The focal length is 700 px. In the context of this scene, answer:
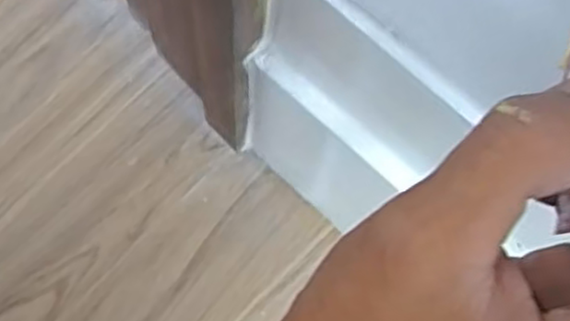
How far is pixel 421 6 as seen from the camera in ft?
0.907

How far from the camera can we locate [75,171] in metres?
0.585

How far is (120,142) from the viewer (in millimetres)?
592

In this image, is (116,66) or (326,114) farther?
(116,66)

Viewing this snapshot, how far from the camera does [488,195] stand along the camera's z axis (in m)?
0.167

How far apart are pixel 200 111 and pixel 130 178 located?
8.4 cm

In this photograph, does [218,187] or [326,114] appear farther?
[218,187]

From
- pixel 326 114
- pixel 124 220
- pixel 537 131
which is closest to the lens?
pixel 537 131

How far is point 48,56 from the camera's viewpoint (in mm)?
613

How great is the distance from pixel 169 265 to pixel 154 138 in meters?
0.109

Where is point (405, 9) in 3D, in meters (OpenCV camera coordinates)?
(0.047, -0.059, 0.286)

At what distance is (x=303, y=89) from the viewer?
41.2 centimetres

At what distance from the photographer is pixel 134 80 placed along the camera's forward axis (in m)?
0.606

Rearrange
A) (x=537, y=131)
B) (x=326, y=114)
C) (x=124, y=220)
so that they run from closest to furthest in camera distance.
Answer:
(x=537, y=131) → (x=326, y=114) → (x=124, y=220)

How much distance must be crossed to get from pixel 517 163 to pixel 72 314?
0.463 meters

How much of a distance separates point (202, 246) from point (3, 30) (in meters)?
0.268

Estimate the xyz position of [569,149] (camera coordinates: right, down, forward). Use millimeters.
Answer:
(62, -2, 164)

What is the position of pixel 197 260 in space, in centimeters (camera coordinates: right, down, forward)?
(-7.3, 8.4, 58.0)

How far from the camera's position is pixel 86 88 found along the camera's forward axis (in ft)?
1.986

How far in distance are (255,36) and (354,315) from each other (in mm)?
237

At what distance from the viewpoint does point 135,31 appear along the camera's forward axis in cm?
62.2

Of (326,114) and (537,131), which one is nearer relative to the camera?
(537,131)

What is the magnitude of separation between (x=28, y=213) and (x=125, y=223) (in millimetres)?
83
